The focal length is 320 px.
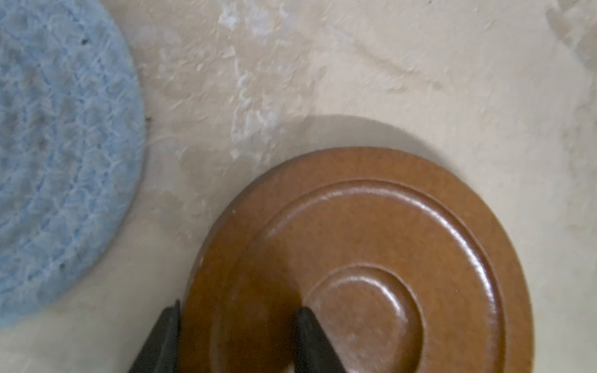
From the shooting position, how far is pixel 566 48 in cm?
13.2

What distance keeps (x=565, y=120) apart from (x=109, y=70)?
0.156 metres

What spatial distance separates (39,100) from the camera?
77 mm

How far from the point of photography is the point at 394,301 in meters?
0.113

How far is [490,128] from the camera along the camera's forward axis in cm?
12.6

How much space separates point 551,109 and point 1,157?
18.0 centimetres

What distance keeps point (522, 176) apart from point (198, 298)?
0.383ft

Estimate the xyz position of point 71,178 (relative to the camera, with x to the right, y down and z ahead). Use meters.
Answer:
(-0.064, -0.002, 0.082)

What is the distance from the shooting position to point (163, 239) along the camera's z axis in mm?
96

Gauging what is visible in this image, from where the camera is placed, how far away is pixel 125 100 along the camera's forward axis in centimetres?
8.3

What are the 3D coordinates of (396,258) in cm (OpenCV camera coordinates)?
(2.8, 1.9, 10.9)

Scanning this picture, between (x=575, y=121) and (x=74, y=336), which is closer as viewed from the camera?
(x=74, y=336)

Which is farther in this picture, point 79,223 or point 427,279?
point 427,279

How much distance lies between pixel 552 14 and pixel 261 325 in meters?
0.144

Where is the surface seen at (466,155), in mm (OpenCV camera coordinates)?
(56, -11, 124)

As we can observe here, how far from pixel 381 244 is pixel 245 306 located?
44 millimetres

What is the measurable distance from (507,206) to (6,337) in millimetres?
166

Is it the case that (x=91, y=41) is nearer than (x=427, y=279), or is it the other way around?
(x=91, y=41)

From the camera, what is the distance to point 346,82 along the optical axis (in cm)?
10.9

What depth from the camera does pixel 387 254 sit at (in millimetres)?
108

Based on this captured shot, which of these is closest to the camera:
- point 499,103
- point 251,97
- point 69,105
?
point 69,105

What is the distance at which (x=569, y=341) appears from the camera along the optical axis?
0.457 ft

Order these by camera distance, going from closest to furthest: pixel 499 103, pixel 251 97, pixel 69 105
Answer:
pixel 69 105
pixel 251 97
pixel 499 103
